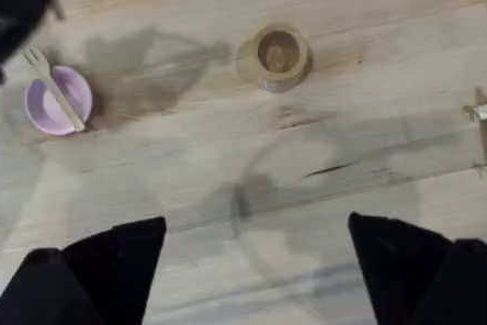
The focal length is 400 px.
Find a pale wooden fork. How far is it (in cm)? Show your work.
Pixel: (35, 56)
Opposite edges: (30, 48), (85, 128)
Size in pixels = √((85 − 30)² + (128 − 48)²) = 97 px
True size ≈ 11.9 cm
Distance from the camera = focal length × true size / size in pixels = 400 × 11.9 / 97 = 49.1 cm
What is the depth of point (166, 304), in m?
0.475
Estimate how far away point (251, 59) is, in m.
0.410
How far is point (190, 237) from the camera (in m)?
0.473
